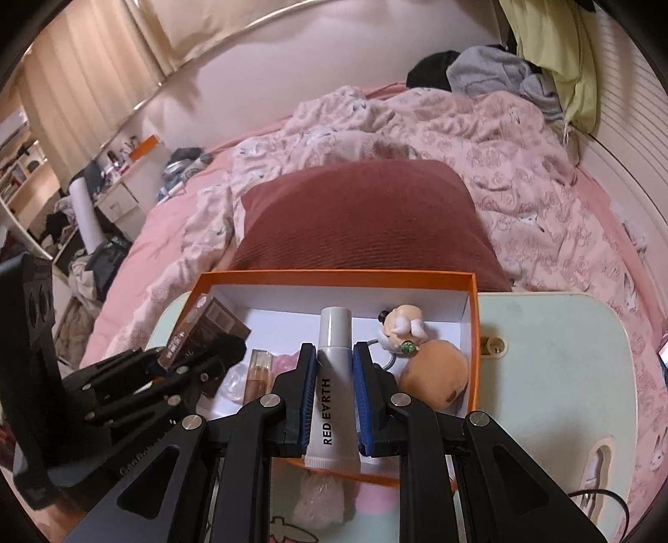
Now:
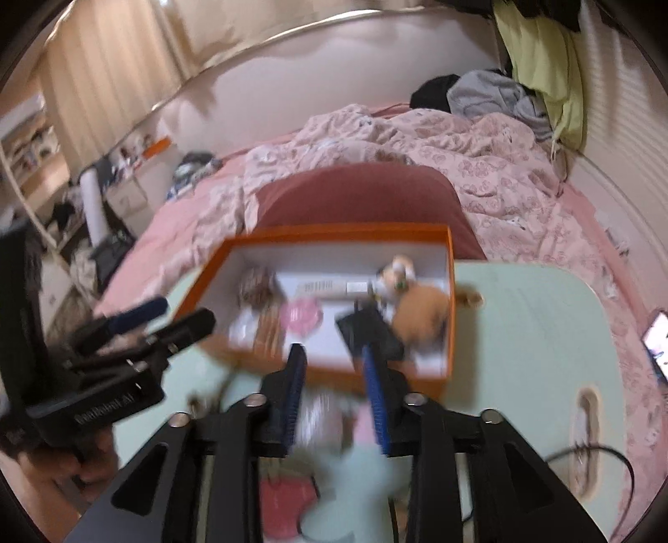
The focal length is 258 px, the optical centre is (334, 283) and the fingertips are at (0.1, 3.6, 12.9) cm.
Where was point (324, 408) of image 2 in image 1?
[323, 492]
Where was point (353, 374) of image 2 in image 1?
[354, 471]
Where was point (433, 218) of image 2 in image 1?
[446, 238]
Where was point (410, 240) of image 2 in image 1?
[420, 283]
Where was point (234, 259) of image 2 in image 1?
[212, 295]
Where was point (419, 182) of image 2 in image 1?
[427, 187]
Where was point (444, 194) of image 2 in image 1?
[457, 200]
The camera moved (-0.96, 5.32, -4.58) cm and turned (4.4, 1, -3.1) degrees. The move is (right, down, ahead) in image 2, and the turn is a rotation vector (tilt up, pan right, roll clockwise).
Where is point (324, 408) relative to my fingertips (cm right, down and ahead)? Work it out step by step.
Match in image 1: (323, 492)
Lens distortion: too large to triangulate
Depth by eye: about 16.0 cm
Right of the camera: about -0.7 cm
Down from the camera: about 8.4 cm
Offset = (right, down, depth) - fingertips = (-0.7, 8.4, 16.0) - (0.1, 3.6, 12.9) = (-0.8, 4.8, 3.1) cm
Between the fingers? no
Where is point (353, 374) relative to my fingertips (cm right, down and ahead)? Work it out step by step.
Match in image 1: (354, 471)
Lens distortion: too large to triangulate
Depth by eye: about 15.1 cm
Right of the camera: about 1.2 cm
Down from the camera: about 5.5 cm
Offset = (right, down, depth) - fingertips = (1.2, 5.5, 15.1) - (0.1, 3.6, 12.9) = (1.1, 1.9, 2.2) cm
Between the fingers? no
